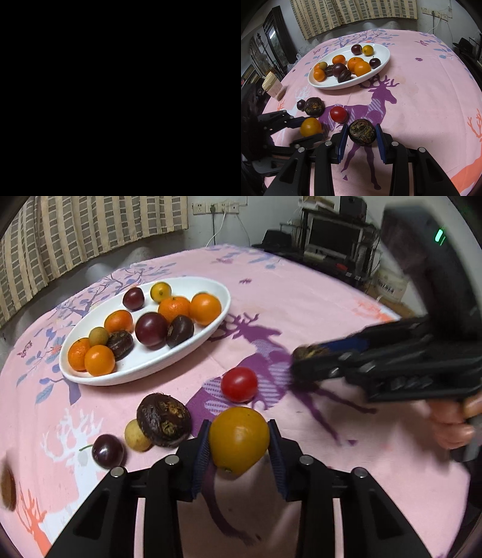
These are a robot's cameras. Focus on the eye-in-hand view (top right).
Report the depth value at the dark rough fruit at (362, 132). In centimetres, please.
Approximately 11.0 cm
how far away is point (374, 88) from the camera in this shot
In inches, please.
Approximately 7.7 in
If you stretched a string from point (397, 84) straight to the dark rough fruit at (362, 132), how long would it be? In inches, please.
Approximately 5.3 in
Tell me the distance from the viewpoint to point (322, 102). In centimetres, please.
Approximately 20.9 cm
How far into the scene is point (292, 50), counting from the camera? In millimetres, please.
Approximately 1040 mm
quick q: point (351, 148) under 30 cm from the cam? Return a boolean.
True
